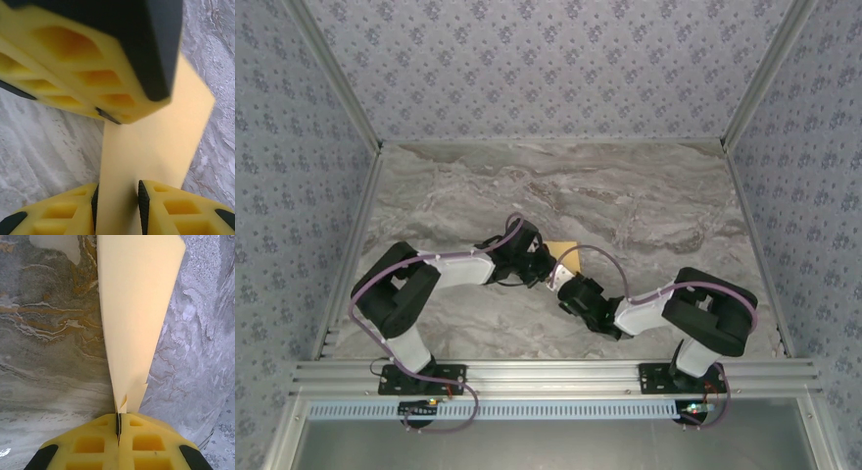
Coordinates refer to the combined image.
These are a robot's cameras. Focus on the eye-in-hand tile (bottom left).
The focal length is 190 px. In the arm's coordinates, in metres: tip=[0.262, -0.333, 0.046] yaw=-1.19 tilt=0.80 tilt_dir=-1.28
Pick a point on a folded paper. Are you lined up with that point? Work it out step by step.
Folded paper: pixel (135, 308)
Going straight down, the gripper lands at: (78, 393)
Error right in the image ≈ 0.044 m
Error up in the image ≈ 0.042 m
Image right, in the arm's axes = (cos(yaw), sin(yaw)) = (cos(-1.19), sin(-1.19)) = (0.372, -0.928)
Image up, in the arm's axes = (-sin(yaw), cos(yaw)) = (0.928, 0.372)
Move = error right × image right + error up × image up = 0.044 × (0.372, -0.928) + 0.042 × (0.928, 0.372) = (0.055, -0.025) m
Goal = tip + move = (0.262, -0.333) + (0.055, -0.025) = (0.317, -0.358) m
Distance to move = √(0.055² + (-0.025)²) = 0.060 m
Lined up (within 0.02 m)? 0.060 ≥ 0.02, so no
